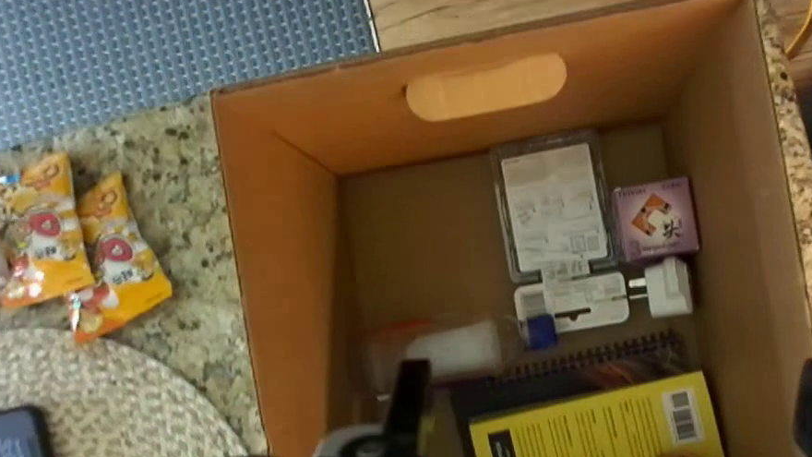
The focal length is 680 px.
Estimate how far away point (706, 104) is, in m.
0.483
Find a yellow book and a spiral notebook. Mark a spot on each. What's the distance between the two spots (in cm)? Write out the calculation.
Yellow book: at (581, 443), depth ≈ 59.0 cm
Spiral notebook: at (638, 360), depth ≈ 61.8 cm
Gap in the image plane ≈ 9.0 cm
Depth gap = 61.8 − 59.0 = 2.8 cm
Straight-line distance = √(gap in the image plane² + depth gap²) = √(9.0² + 2.8²) = 9.4 cm
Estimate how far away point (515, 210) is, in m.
0.610
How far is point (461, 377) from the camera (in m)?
0.590
